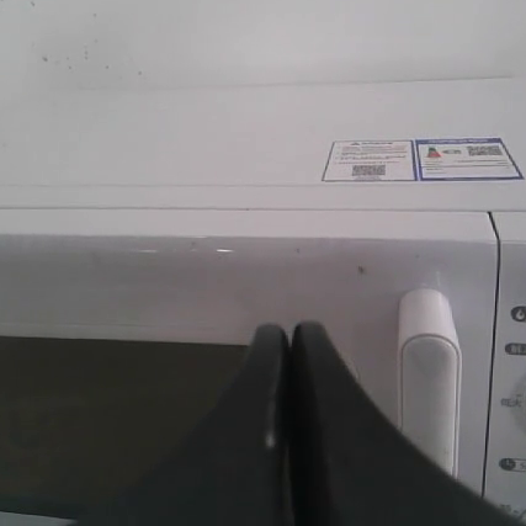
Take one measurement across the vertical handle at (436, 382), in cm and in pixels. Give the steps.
Physical size ≈ 2.1 cm
Edge pixels: (399, 382), (458, 382)
Apparent size = 458 - 399 = 59 px
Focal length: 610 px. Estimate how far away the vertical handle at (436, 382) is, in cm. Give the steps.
Distance = focal length · physical size / apparent size = 610 · 2.1 / 59 = 21.7 cm
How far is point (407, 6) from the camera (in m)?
0.509
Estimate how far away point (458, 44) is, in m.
0.517
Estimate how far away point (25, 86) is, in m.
0.584
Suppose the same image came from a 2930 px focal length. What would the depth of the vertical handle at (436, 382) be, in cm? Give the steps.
Distance = focal length · physical size / apparent size = 2930 · 2.1 / 59 = 104.3 cm
